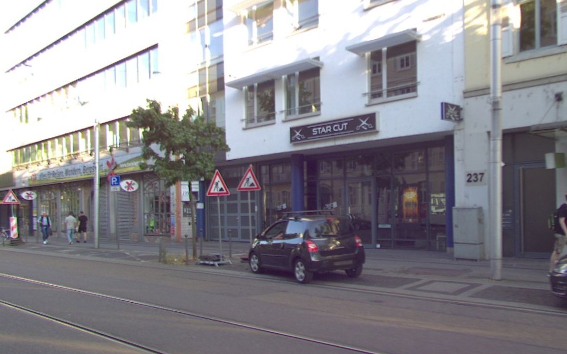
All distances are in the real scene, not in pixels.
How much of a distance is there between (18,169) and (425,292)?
34913mm

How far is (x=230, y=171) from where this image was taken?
79.5 ft

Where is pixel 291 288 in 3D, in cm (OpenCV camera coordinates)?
(18, 225, 1043)

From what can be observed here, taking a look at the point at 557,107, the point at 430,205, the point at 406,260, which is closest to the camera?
the point at 557,107

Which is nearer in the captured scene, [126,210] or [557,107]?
[557,107]

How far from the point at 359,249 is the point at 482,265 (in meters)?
3.68

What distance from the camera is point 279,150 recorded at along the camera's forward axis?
19604 mm

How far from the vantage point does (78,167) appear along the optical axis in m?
32.4

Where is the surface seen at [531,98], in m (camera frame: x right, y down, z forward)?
(6.34, -1.97, 12.60)

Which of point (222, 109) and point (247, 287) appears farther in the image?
point (222, 109)

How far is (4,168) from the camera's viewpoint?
42.9m

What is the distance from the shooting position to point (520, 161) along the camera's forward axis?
1337 cm

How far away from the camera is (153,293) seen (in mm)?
10113

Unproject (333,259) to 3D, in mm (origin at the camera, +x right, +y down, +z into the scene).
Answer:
(1107, 1764, 11075)

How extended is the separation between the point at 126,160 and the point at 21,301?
19120 millimetres

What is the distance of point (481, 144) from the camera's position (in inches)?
534

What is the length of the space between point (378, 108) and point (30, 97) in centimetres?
3127

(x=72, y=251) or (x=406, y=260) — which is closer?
(x=406, y=260)

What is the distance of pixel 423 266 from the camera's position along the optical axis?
12853 millimetres

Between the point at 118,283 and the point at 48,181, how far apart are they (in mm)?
26968

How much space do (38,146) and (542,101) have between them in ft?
116

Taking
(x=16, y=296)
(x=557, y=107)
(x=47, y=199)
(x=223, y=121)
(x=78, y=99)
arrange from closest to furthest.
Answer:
(x=16, y=296) < (x=557, y=107) < (x=223, y=121) < (x=78, y=99) < (x=47, y=199)

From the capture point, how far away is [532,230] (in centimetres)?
1312
